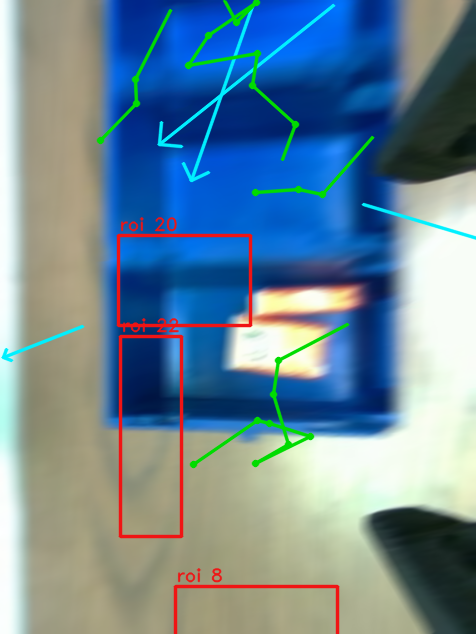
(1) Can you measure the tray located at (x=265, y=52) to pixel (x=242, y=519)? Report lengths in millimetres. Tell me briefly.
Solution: Around 336 mm.
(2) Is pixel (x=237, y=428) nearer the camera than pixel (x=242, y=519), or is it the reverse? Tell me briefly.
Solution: Pixel (x=237, y=428) is closer.
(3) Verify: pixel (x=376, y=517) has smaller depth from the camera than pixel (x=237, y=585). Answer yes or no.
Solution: Yes
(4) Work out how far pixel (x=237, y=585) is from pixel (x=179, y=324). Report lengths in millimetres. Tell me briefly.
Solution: Around 197 mm.
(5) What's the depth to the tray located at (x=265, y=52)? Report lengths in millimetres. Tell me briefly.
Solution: The depth is 319 mm.
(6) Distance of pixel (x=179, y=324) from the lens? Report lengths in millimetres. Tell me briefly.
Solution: Roughly 318 mm from the viewpoint.
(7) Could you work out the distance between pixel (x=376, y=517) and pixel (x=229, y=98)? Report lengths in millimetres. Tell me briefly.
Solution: approx 283 mm
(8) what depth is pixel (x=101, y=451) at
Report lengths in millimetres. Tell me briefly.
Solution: Estimated at 326 mm.
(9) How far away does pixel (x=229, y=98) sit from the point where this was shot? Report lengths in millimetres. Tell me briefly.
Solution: I'd say 299 mm.
